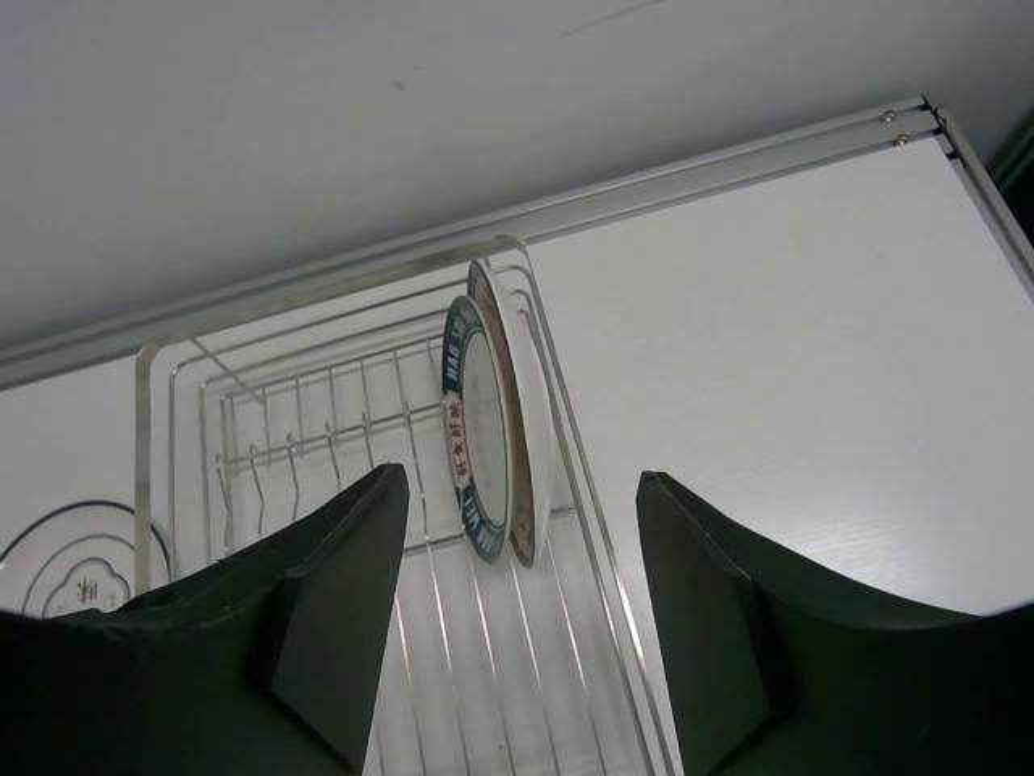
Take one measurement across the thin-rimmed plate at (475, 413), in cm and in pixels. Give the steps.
True size: about 18.1 cm
Opposite edges: (464, 296), (490, 561)
Size in the image = sqrt((490 - 464)^2 + (561 - 296)^2) = 266 px
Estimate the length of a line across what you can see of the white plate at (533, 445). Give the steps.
True size: about 15.1 cm
Opposite edges: (496, 279), (543, 544)
Size in the image = sqrt((543 - 496)^2 + (544 - 279)^2) = 269 px
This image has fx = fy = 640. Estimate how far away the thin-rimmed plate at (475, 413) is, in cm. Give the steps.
Distance from the camera = focal length * true size / size in the image = 640 * 18.1 / 266 = 43.5 cm
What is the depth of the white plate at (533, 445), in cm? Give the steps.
Distance from the camera = focal length * true size / size in the image = 640 * 15.1 / 269 = 35.9 cm
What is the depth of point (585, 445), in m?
0.517
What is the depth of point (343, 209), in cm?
58.5
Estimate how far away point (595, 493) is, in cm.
49.6
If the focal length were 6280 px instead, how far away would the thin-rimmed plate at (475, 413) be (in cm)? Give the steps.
Distance from the camera = focal length * true size / size in the image = 6280 * 18.1 / 266 = 427.3 cm
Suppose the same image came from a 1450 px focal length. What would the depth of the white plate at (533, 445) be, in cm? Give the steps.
Distance from the camera = focal length * true size / size in the image = 1450 * 15.1 / 269 = 81.4 cm
